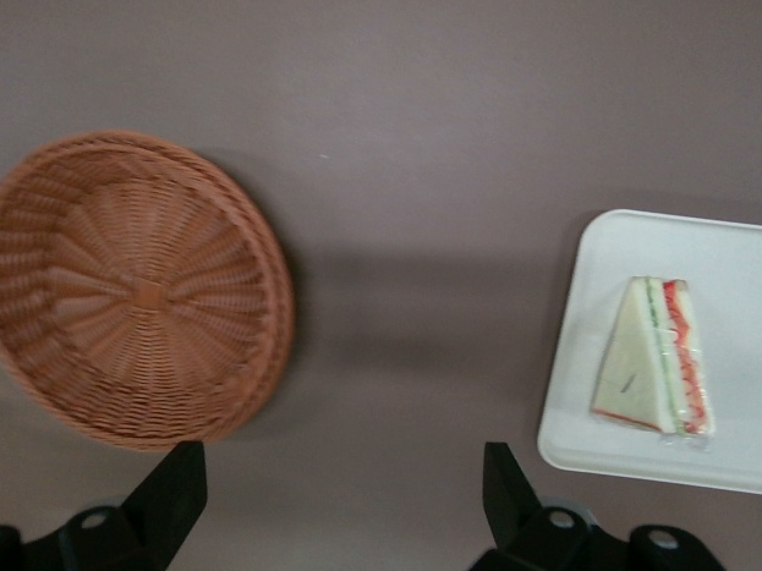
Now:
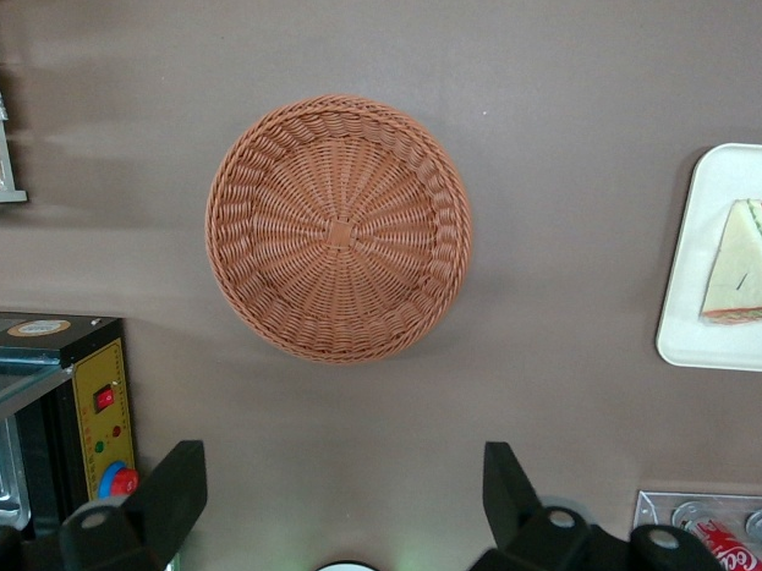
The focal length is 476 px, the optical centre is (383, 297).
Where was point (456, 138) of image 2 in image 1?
[291, 185]
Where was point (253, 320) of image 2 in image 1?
[38, 395]
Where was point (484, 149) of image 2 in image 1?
[326, 200]
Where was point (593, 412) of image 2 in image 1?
[466, 514]
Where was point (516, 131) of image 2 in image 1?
[364, 180]
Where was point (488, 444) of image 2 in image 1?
on the gripper
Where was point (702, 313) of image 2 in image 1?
[592, 409]
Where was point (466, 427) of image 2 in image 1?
[316, 521]
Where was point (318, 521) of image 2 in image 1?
out of view
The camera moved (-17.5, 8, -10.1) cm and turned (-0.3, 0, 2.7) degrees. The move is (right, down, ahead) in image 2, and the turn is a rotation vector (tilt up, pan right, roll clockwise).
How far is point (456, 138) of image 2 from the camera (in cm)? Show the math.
In image 1: (291, 185)
Lens distortion: small
With the camera's turn undone = (291, 185) rotated by (0.3, 0, -2.7) degrees = (286, 187)
Parallax in x = 286 − 456 = -170 px
Pixels from centre = 286 − 383 = -97 px
Depth = (focal length × move right − pixels from centre × move ahead) ÷ parallax = (476 × (-17.5) − (-97) × (-10.1)) ÷ (-170) = (-8330 − 979.7) ÷ (-170) = -9309.7 ÷ (-170) = 54.8 cm
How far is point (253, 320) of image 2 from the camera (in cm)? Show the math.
In image 1: (38, 395)
Lens distortion: small
With the camera's turn undone = (38, 395) rotated by (0.3, 0, -2.7) degrees = (43, 409)
Parallax in x = 43 − 253 = -210 px
Pixels from centre = 43 − 383 = -340 px
Depth = (focal length × move right − pixels from centre × move ahead) ÷ parallax = (476 × (-17.5) − (-340) × (-10.1)) ÷ (-210) = (-8330 − 3434) ÷ (-210) = -11764 ÷ (-210) = 56.0 cm
